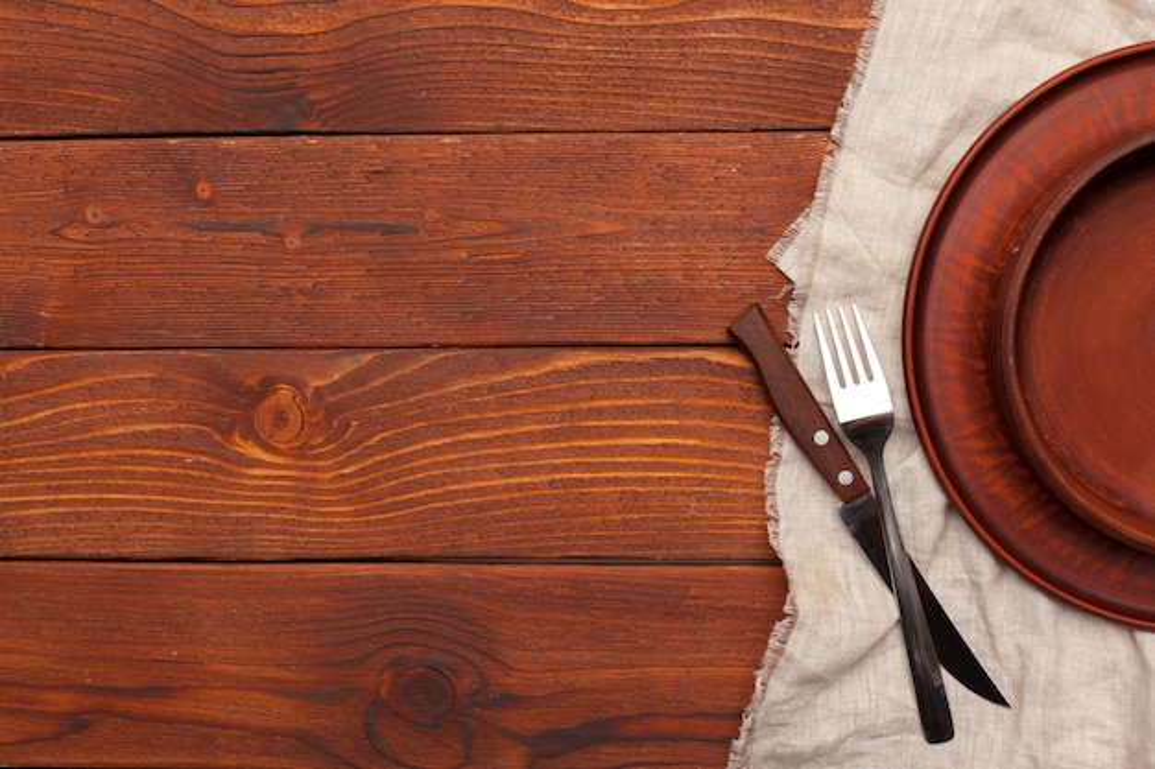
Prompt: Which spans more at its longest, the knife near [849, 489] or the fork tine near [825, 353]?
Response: knife

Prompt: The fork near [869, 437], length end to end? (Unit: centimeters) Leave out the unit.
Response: 19.9

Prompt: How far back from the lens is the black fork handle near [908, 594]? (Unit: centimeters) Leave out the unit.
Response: 70.0

